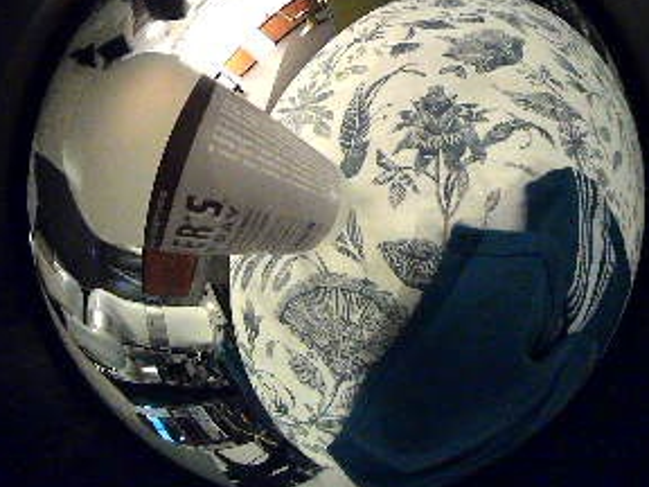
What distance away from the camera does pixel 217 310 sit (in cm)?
36.4

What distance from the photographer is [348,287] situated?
0.406 ft

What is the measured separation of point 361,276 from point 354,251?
0.059 ft

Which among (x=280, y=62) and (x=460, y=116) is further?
(x=280, y=62)

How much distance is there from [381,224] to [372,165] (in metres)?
0.047

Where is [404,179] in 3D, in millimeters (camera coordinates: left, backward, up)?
(-55, -104, 42)

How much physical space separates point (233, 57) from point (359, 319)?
5.203 meters

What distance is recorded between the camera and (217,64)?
2049 mm

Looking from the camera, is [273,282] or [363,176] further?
[273,282]

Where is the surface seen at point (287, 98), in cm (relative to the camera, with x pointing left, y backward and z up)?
(6.4, -20.1, 22.0)

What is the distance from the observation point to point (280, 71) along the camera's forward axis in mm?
1995

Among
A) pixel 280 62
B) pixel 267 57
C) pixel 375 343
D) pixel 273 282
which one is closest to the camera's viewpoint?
pixel 375 343

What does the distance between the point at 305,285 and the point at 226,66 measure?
509.9 cm

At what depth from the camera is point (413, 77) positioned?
0.310 feet

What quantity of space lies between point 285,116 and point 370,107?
0.138m

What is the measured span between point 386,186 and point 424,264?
0.059 meters

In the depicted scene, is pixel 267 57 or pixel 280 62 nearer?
pixel 280 62

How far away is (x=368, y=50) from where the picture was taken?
121mm

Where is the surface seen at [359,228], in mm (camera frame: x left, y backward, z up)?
(-25, -122, 10)

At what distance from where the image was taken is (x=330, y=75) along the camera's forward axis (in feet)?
0.505

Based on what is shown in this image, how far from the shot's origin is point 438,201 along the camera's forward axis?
3.58 inches

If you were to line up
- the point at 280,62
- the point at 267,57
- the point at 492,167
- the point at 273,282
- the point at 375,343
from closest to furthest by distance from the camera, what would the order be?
the point at 492,167 < the point at 375,343 < the point at 273,282 < the point at 280,62 < the point at 267,57

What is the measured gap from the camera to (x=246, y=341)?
0.192 meters
